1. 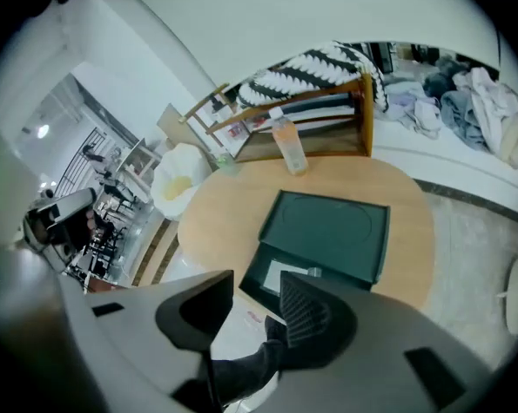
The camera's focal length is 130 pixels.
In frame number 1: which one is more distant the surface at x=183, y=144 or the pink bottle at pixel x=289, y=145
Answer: surface at x=183, y=144
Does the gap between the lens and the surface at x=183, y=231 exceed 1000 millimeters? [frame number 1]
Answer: Nope
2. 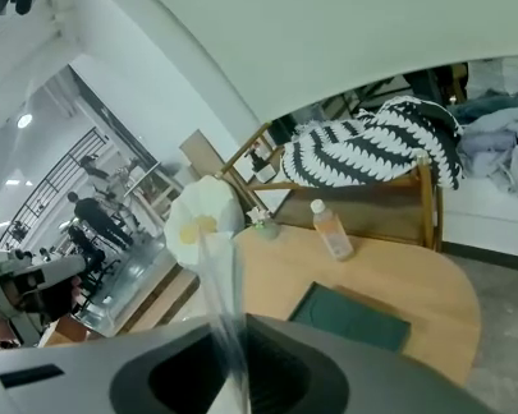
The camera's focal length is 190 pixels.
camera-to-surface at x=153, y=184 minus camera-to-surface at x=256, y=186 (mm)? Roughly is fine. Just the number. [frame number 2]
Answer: 1370
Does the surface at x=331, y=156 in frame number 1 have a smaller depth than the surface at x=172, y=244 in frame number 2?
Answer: Yep
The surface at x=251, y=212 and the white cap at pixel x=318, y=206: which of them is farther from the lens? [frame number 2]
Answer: surface at x=251, y=212
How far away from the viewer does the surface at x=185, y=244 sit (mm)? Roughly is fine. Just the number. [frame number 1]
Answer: 557
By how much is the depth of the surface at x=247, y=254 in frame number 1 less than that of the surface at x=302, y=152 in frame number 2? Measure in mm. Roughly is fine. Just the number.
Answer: 201
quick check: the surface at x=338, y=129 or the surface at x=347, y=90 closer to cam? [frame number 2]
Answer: surface at x=338, y=129
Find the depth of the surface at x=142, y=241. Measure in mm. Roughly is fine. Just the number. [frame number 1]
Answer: 1495
